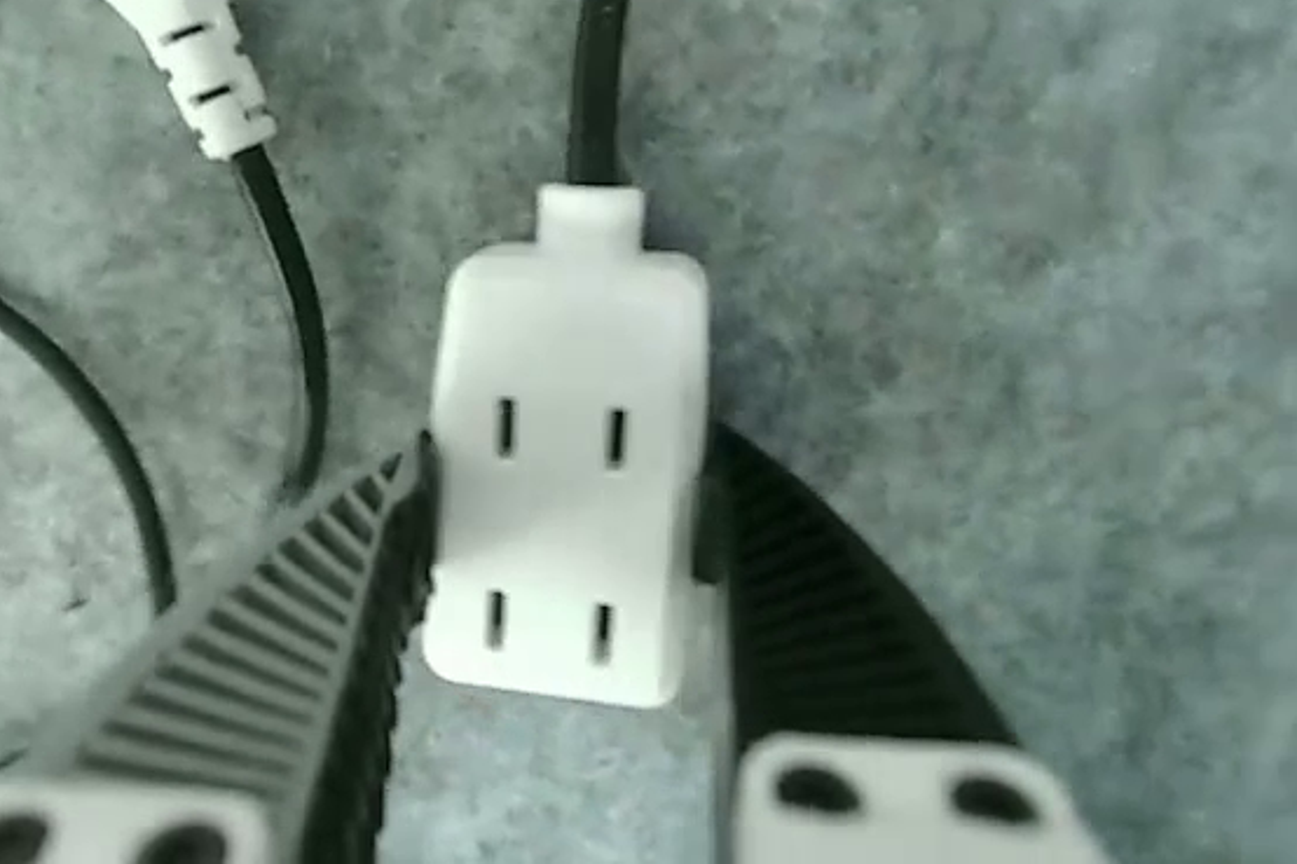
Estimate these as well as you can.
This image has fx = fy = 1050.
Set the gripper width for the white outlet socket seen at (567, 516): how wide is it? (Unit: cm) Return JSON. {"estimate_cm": 2.9}
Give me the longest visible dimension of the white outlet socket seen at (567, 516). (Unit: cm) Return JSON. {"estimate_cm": 5.5}
